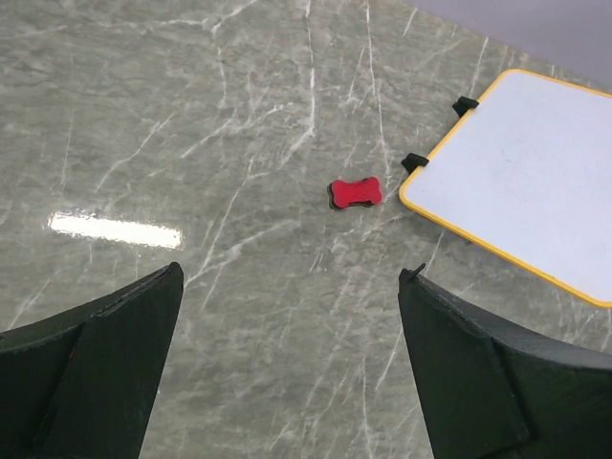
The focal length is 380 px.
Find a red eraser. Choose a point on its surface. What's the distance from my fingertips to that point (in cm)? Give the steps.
Where the fingertips would meet: pixel (289, 276), depth ≈ 14.9 cm
Red eraser: pixel (364, 191), depth ≈ 51.0 cm
Ahead = object depth − fingertip depth = 51.0 − 14.9 = 36.1 cm
Right of the fingertips ≈ 8.8 cm
Down from the fingertips ≈ -7.2 cm
Straight-line distance = √(ahead² + right² + down²) = √(36.1² + 8.8² + (-7.2)²) = 37.8 cm
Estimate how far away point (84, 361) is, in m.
0.084
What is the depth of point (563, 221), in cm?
44.0
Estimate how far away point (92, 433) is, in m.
0.087
